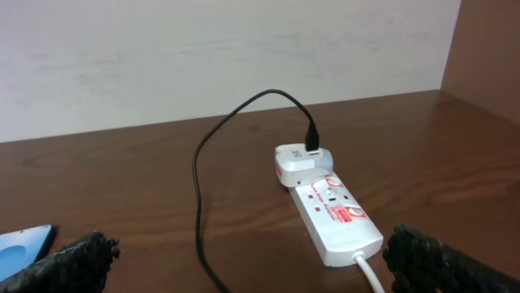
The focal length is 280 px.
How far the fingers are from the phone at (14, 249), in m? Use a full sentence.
The distance from the fingertips to the phone at (14, 249) is 0.354 metres.
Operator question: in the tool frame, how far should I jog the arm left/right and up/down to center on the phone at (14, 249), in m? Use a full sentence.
It's 0.264 metres left and 0.162 metres down in the gripper's frame.
